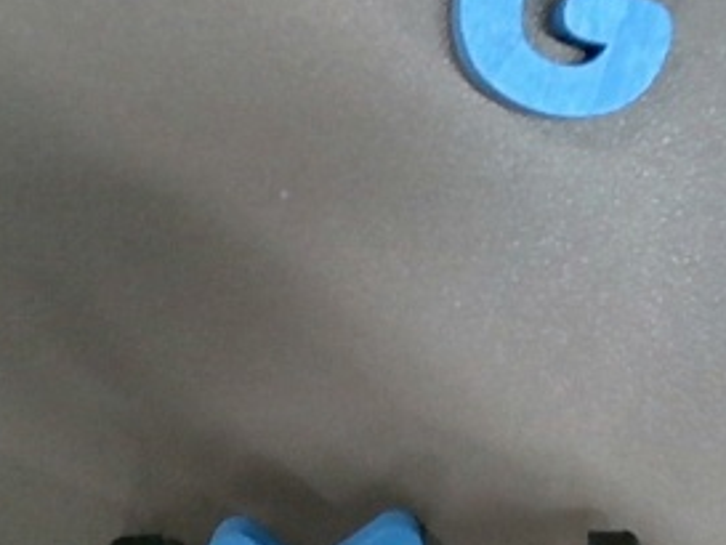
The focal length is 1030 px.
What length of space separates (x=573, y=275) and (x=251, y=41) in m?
0.058

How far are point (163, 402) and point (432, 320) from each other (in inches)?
1.60

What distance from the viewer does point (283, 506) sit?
0.511 ft

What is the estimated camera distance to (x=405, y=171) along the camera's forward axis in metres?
0.150

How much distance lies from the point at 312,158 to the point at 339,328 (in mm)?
25

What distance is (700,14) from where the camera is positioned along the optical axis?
149 millimetres

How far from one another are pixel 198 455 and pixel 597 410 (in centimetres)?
5.9

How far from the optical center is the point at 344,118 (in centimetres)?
14.9

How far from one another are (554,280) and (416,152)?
0.092 feet

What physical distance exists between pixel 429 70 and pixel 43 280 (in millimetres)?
63

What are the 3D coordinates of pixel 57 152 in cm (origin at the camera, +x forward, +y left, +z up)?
(14.9, 4.3, 1.7)

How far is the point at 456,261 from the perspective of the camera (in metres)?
0.152

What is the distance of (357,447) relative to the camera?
0.155 metres

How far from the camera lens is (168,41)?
14.8 cm

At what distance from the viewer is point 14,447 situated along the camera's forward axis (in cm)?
15.4

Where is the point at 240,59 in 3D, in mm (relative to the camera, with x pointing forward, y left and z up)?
(148, 17, 31)

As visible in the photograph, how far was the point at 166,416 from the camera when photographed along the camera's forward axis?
6.05 inches

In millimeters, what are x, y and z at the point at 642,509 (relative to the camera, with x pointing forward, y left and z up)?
(157, -43, -36)
